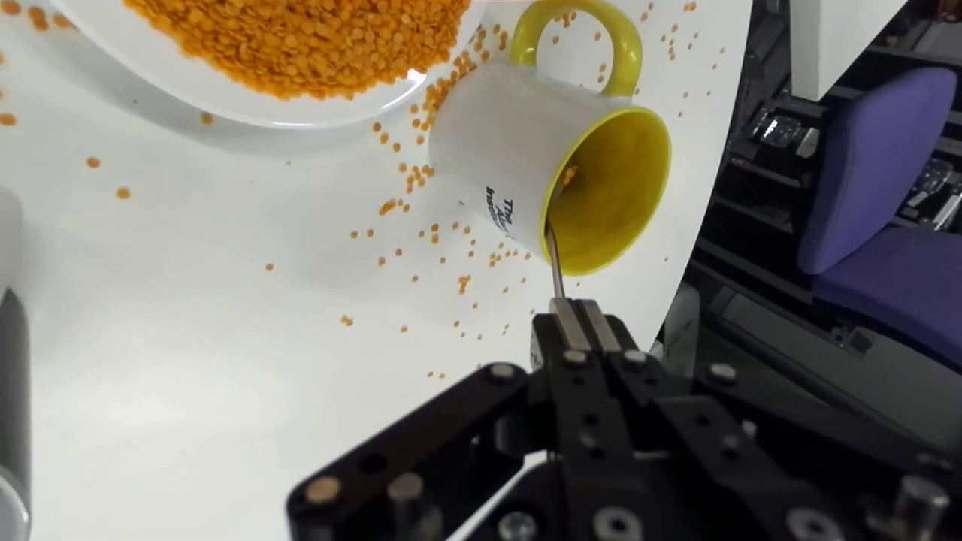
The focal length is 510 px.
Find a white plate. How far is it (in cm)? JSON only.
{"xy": [141, 47], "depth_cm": 17.3}
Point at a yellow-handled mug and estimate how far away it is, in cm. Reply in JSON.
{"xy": [529, 134], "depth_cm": 22.4}
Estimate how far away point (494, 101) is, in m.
0.242
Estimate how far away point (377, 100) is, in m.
0.230
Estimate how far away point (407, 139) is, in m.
0.266
